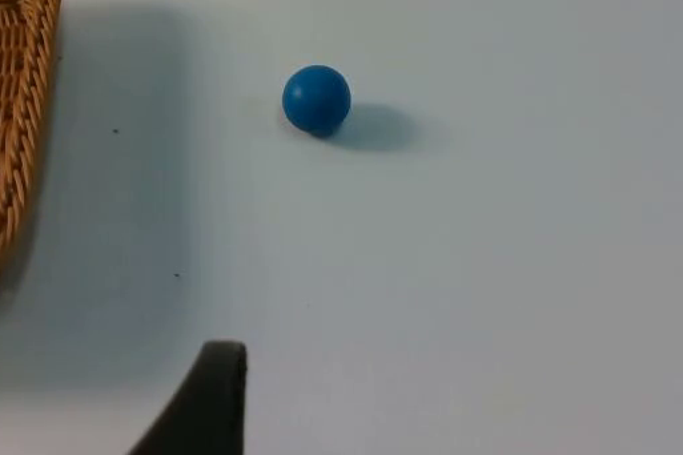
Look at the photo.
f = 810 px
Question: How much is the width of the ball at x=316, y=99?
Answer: Around 4.4 cm, I'd say.

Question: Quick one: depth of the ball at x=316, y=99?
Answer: About 50.1 cm from the camera.

